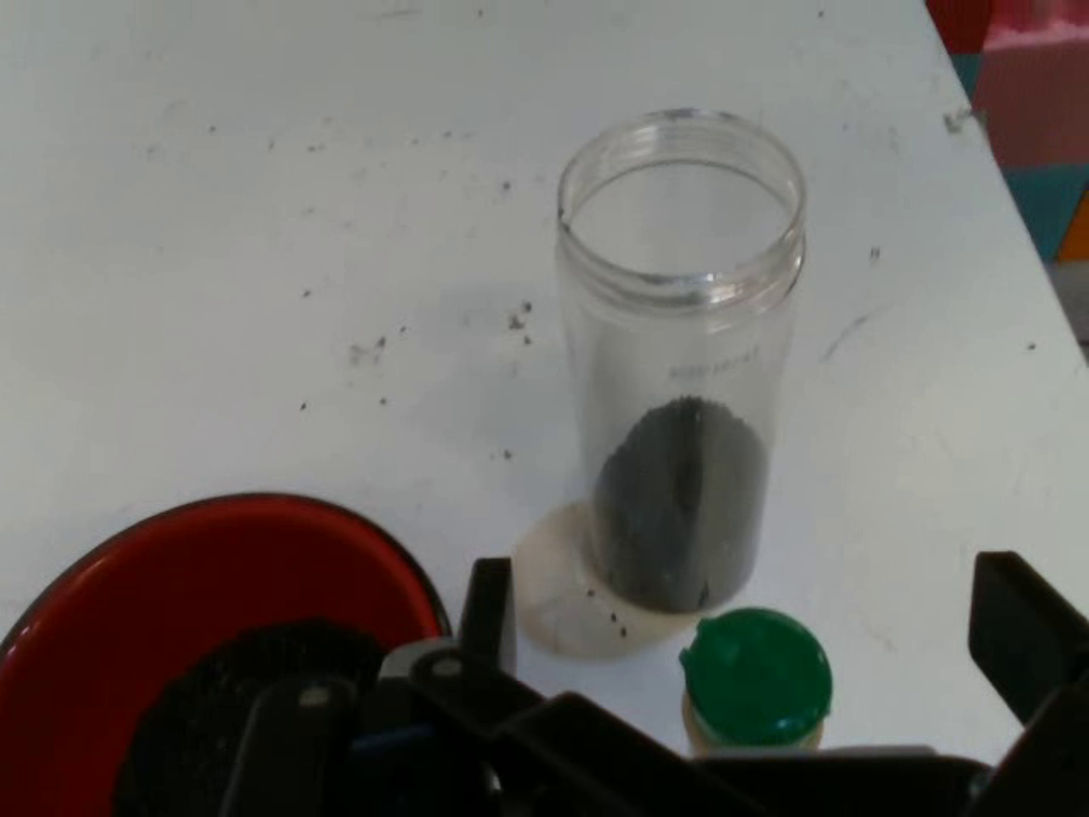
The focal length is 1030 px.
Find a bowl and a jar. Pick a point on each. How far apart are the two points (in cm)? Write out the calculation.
Bowl: pixel (162, 555), depth ≈ 35.6 cm
Jar: pixel (681, 390), depth ≈ 27.1 cm
Difference in the image plane ≈ 17.6 cm
Depth difference = 35.6 - 27.1 = 8.5 cm
Total distance = sqrt(difference in the image plane^2 + depth difference^2) = sqrt(17.6^2 + 8.5^2) = 19.5 cm
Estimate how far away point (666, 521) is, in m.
0.329
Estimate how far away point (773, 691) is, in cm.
25.8
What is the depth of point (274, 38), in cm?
62.2
